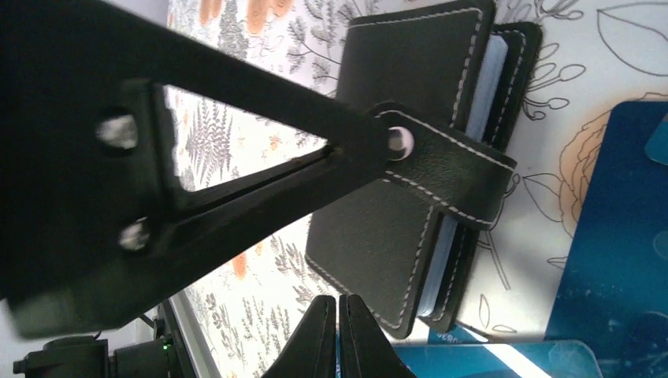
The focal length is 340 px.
Q1. depth from camera for the surface at column 638, row 213
A) 7.9 centimeters B) 16.3 centimeters
A1. A) 7.9 centimeters

Q2. What's the z-distance of the surface at column 179, row 293 from the camera?
A) 43.5 centimeters B) 82.0 centimeters
A2. A) 43.5 centimeters

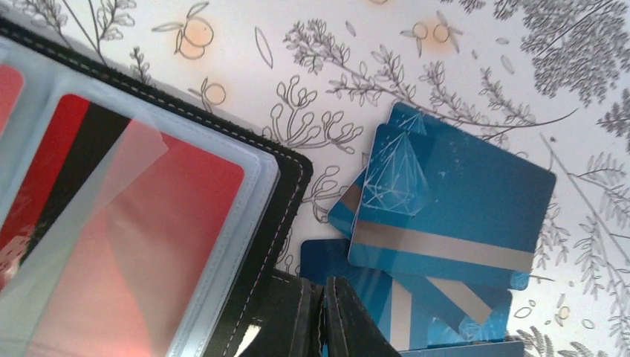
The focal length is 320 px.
Q3. depth from camera for the surface at column 595, row 36
A) 8.1 centimeters B) 4.7 centimeters C) 24.2 centimeters D) 14.0 centimeters
A3. D) 14.0 centimeters

Q4. What's the z-distance of the surface at column 568, row 25 from the camera?
A) 7.6 centimeters B) 13.6 centimeters C) 4.2 centimeters D) 2.4 centimeters
A4. B) 13.6 centimeters

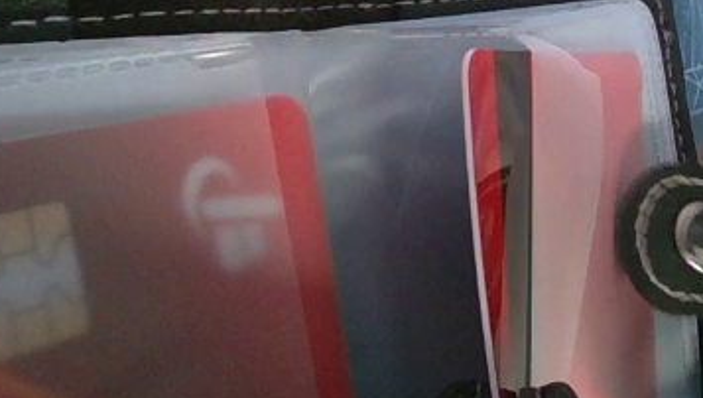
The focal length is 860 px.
Q5. depth from camera for the surface at column 341, row 243
A) 10.0 centimeters B) 16.8 centimeters
A5. A) 10.0 centimeters

Q6. What's the z-distance of the surface at column 182, row 36 from the camera?
A) 3.5 centimeters B) 5.7 centimeters C) 9.2 centimeters
A6. C) 9.2 centimeters

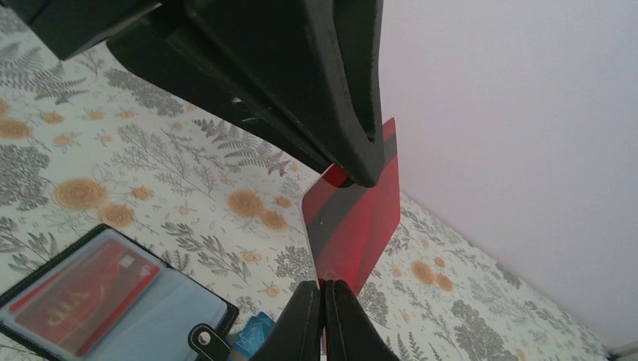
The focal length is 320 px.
Q7. depth from camera for the surface at column 492, row 216
A) 93.9 centimeters B) 35.2 centimeters C) 57.5 centimeters D) 153.2 centimeters
A7. C) 57.5 centimeters

Q8. What's the z-distance of the surface at column 550, row 19 from the camera?
A) 41.1 centimeters B) 74.0 centimeters C) 22.8 centimeters
A8. A) 41.1 centimeters

